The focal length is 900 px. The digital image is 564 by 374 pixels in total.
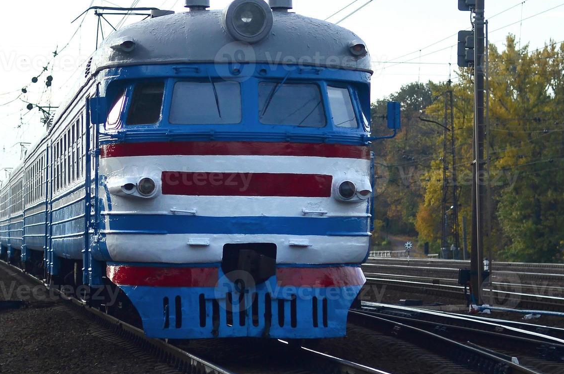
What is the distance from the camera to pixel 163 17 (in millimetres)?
8833

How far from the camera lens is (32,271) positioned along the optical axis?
75.1 ft

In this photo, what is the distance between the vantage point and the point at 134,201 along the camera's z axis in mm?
8188

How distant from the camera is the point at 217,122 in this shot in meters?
8.33

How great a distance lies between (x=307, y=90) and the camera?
28.7 ft

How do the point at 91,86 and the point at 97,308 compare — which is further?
the point at 97,308

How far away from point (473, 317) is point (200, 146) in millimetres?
6203

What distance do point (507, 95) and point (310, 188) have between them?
124 ft

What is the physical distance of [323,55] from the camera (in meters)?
8.75

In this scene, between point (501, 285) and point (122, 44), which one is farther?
point (501, 285)

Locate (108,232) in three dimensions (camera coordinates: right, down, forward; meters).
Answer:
(-1.65, 0.43, 8.53)

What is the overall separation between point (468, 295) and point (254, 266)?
29.6 ft

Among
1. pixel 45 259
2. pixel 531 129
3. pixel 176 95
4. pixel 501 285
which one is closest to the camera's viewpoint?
pixel 176 95

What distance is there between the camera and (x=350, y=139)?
342 inches

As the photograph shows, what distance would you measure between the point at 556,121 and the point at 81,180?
36658 mm

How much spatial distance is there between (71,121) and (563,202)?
36322 millimetres

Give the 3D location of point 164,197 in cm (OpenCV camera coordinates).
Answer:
(-106, 9, 810)

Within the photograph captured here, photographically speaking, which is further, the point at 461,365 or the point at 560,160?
the point at 560,160

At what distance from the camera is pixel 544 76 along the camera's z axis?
4390 cm

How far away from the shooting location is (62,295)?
1601cm

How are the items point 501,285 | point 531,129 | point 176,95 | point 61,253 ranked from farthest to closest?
point 531,129 → point 501,285 → point 61,253 → point 176,95

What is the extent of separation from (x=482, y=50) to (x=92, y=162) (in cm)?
927

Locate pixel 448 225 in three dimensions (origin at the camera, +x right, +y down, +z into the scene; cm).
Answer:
(980, 223, 5298)
